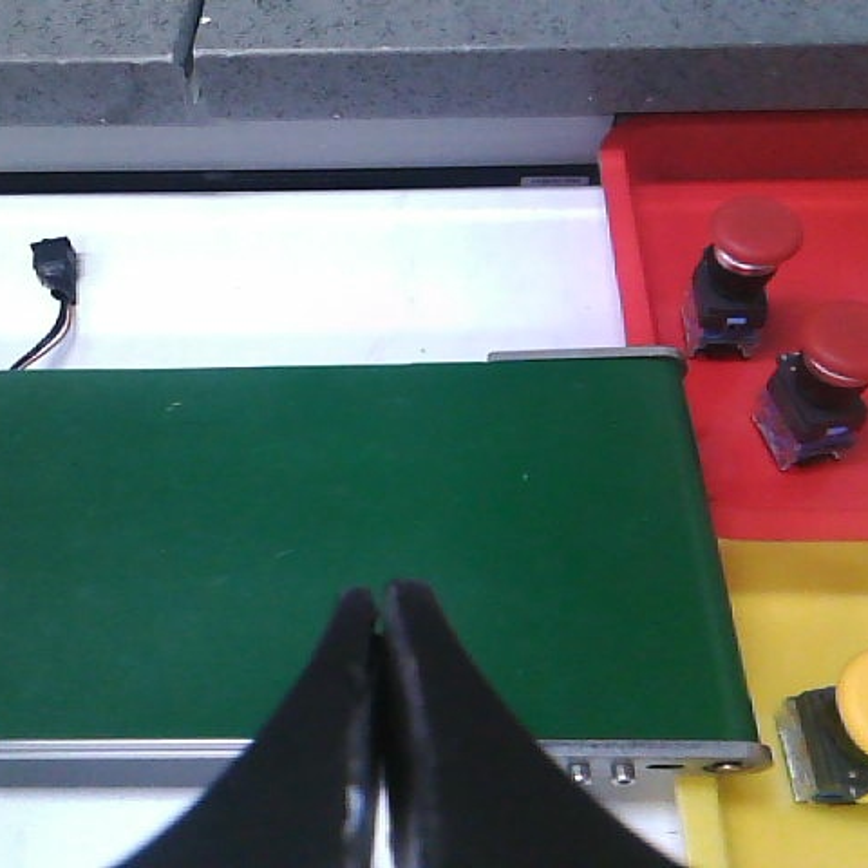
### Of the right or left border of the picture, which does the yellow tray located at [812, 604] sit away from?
left

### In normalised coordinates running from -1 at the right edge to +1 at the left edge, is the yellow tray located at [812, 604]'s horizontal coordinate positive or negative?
negative

